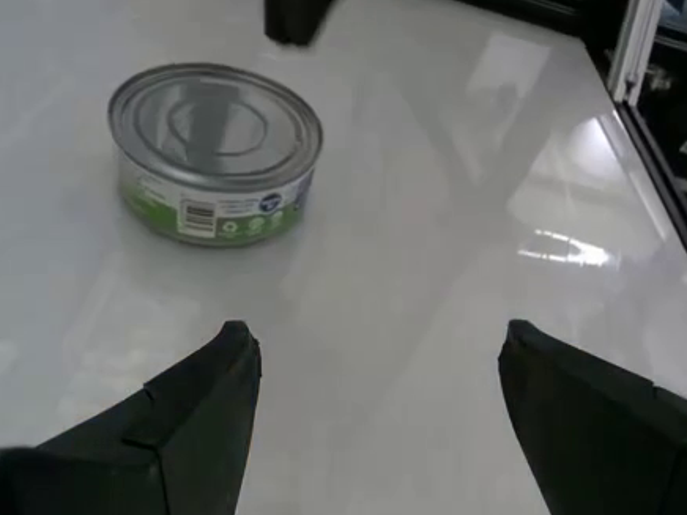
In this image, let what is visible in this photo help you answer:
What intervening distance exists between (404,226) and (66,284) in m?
0.146

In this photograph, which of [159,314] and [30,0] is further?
[30,0]

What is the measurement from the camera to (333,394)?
17.5cm

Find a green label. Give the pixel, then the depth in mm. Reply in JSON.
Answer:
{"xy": [161, 213], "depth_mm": 192}

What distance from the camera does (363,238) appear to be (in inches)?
9.11

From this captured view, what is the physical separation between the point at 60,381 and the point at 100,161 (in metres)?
0.109

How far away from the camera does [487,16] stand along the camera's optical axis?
468 millimetres

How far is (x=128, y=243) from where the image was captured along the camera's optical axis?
0.197m

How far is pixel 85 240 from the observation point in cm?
19.3

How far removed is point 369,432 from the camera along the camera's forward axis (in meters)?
0.169

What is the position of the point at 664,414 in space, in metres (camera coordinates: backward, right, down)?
(-0.066, 0.041, 0.020)

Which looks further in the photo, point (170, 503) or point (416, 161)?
point (416, 161)

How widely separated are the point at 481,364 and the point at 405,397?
0.037 meters

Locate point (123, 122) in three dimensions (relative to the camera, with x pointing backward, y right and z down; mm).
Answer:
(-192, -84, -52)

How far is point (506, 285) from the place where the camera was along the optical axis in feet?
0.766

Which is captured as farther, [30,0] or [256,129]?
[30,0]

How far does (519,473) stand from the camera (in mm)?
172

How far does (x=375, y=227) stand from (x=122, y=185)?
0.364 ft
